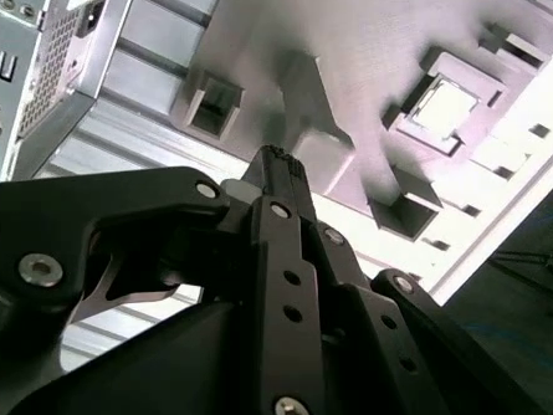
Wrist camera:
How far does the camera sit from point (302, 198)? 0.145 m
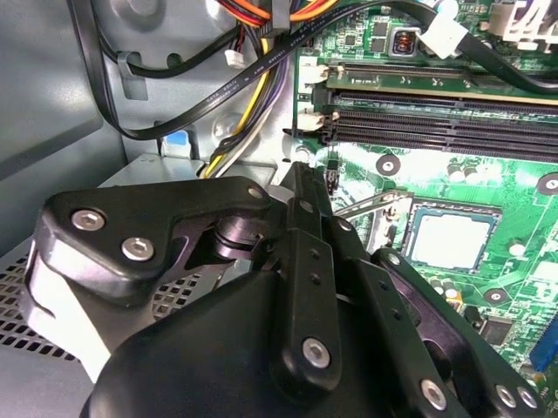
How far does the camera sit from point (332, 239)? 0.118 m
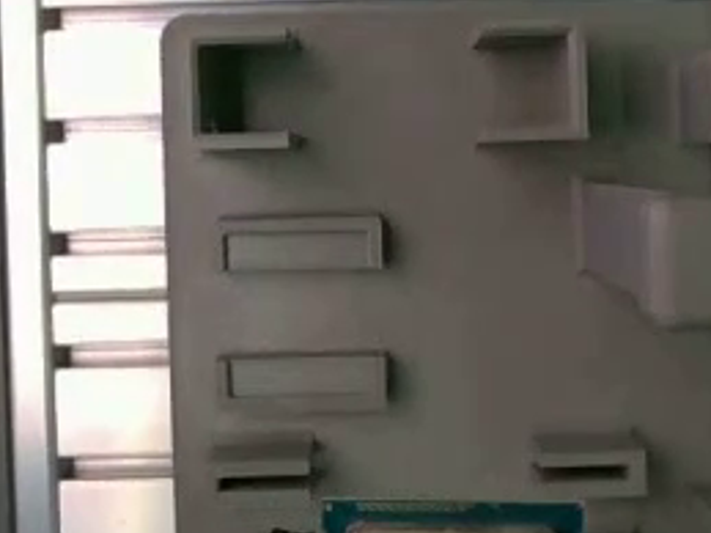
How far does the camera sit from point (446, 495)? 0.385 m
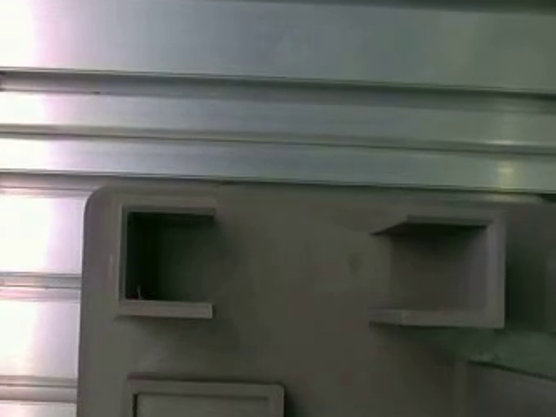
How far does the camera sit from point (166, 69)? 0.261 m
